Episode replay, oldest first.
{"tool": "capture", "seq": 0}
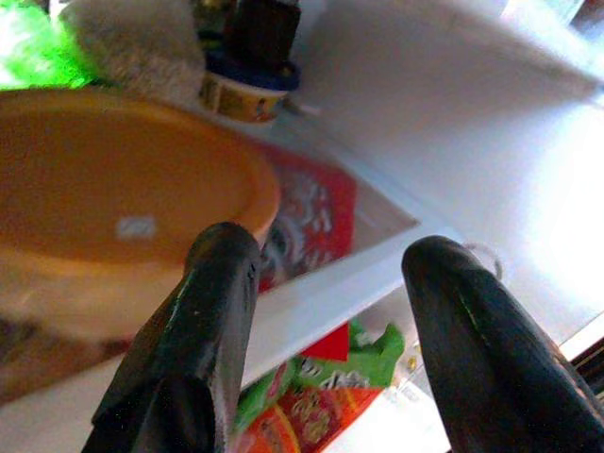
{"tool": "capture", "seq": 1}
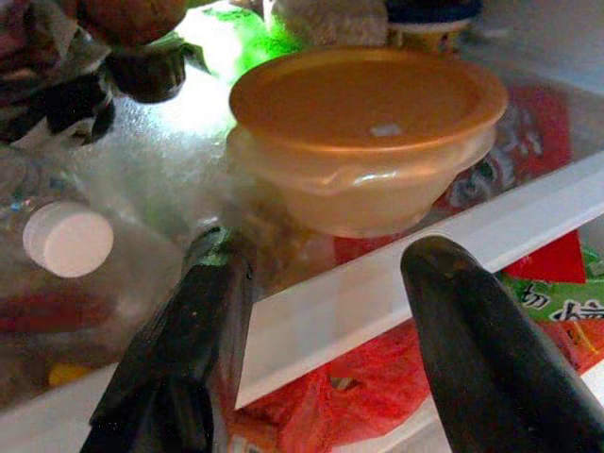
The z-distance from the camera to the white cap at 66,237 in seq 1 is fourteen centimetres.
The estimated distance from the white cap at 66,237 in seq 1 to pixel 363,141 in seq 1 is eleven centimetres.
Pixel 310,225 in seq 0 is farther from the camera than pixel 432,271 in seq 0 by twenty-three centimetres.
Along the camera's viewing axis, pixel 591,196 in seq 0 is twenty-seven centimetres out.
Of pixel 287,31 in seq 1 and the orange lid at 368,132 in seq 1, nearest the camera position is the orange lid at 368,132 in seq 1.
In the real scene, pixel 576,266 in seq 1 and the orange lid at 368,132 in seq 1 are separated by twenty-two centimetres, point to point.
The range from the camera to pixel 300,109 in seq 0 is forty-two centimetres.
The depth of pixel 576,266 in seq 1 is twenty-six centimetres.
